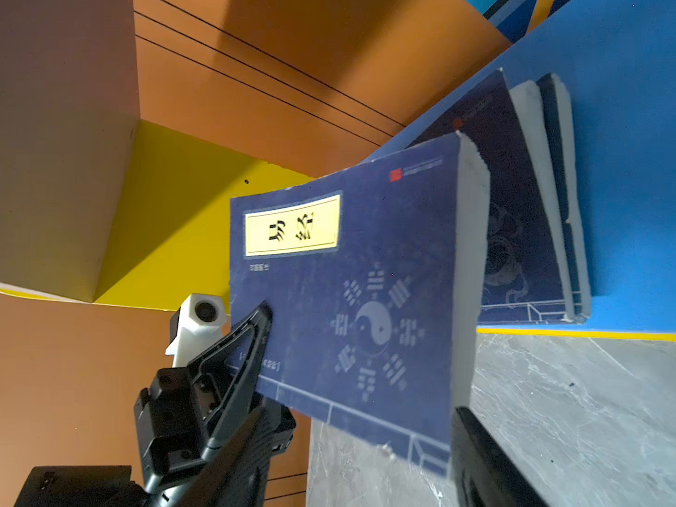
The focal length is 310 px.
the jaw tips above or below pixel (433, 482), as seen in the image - Above.
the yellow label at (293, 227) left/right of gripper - Left.
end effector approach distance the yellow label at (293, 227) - 13cm.
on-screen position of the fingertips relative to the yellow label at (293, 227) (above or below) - Below.
